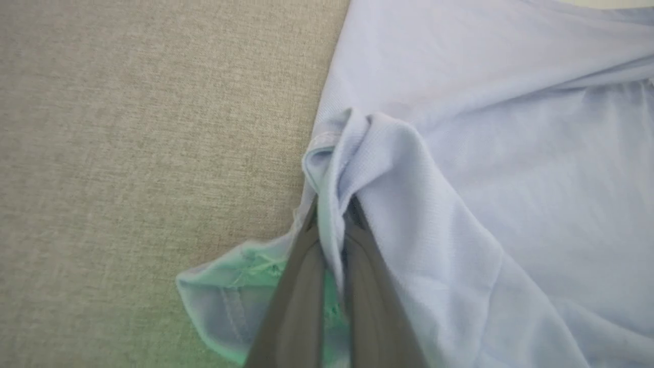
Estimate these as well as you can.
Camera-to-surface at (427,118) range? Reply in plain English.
About 13.6 cm.
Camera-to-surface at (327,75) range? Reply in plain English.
About 14.8 cm.
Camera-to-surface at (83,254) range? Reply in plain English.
About 9.4 cm.
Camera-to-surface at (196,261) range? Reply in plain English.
About 10.1 cm.
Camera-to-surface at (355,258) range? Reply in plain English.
About 7.0 cm.
